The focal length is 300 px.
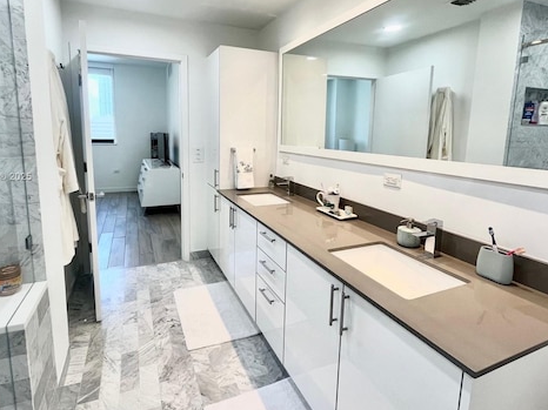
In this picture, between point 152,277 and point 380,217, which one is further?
point 152,277

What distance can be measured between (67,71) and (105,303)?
2.20m

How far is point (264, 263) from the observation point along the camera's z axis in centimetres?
206

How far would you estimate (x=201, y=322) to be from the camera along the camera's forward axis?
246 cm

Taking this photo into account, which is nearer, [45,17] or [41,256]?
[41,256]

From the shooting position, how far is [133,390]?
1836 millimetres

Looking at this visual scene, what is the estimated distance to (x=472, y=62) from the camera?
4.45 ft

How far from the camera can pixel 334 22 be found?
212 centimetres

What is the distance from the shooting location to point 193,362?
2.06 metres

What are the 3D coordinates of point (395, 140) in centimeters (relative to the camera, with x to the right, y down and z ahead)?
(71, -39, 181)

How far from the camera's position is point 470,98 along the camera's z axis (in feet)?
4.53

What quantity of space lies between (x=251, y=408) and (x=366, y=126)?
5.90 feet

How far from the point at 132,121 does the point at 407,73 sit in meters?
6.26

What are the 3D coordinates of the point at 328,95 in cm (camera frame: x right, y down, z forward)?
(42, -86, 231)

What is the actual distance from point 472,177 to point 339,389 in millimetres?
1088

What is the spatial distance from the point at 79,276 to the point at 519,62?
3685 mm

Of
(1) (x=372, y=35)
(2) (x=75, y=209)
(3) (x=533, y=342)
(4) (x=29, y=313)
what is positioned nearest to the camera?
(3) (x=533, y=342)

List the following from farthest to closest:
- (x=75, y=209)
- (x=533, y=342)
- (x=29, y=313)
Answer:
(x=75, y=209) → (x=29, y=313) → (x=533, y=342)

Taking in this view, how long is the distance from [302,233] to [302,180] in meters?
1.07

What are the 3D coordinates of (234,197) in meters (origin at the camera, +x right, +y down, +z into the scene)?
(-0.36, -0.08, 2.71)

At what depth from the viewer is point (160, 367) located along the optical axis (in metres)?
2.02

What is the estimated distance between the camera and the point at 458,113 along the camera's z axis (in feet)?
4.74
